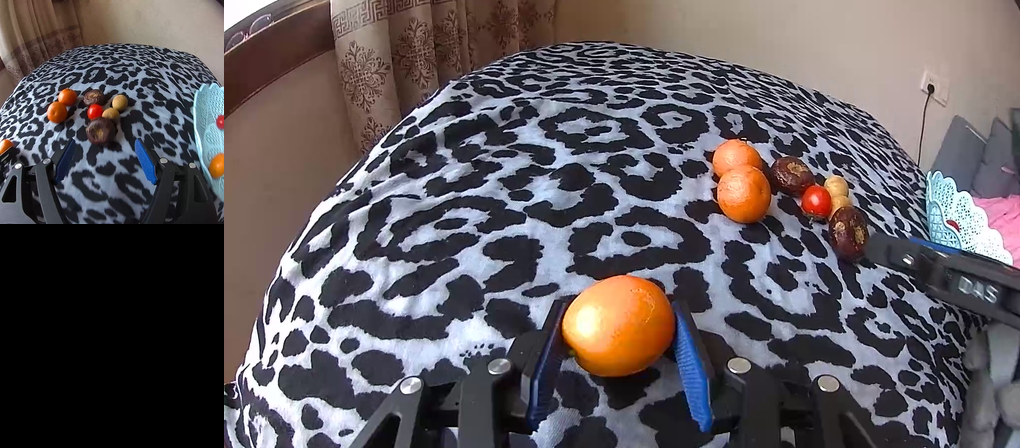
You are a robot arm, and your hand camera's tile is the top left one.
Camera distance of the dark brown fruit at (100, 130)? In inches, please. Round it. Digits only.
6
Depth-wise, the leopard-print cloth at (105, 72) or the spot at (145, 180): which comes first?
spot at (145, 180)
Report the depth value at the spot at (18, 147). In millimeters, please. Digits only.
146
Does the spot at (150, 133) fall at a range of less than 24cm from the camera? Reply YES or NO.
YES
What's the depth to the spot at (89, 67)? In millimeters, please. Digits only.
290
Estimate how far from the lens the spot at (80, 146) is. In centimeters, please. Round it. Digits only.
15
